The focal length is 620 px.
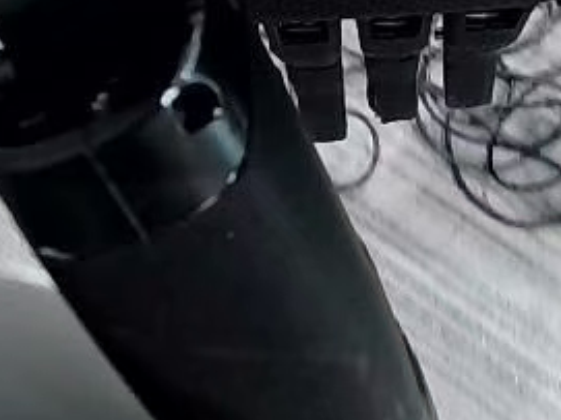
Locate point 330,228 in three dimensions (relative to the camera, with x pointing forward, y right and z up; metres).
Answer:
(0.073, 0.006, -0.002)

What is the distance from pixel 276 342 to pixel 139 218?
0.022 metres

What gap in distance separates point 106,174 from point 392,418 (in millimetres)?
53

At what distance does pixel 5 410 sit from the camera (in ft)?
0.301

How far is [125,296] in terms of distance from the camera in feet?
0.214

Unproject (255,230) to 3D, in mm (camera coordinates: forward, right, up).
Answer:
(66, -3, -2)

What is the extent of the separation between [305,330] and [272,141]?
2.2cm

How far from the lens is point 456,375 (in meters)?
0.550

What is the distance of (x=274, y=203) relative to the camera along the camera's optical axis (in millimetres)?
66

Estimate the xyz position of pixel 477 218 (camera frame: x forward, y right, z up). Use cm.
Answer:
(57.4, 18.1, -0.7)

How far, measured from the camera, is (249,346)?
7.1 cm

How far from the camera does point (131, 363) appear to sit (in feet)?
0.228

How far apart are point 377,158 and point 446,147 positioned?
6.6 cm

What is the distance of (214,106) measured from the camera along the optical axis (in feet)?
0.198

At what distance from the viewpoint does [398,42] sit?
0.407ft

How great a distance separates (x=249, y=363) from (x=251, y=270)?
12 millimetres

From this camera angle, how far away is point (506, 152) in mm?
581

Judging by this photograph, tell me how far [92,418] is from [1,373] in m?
0.016
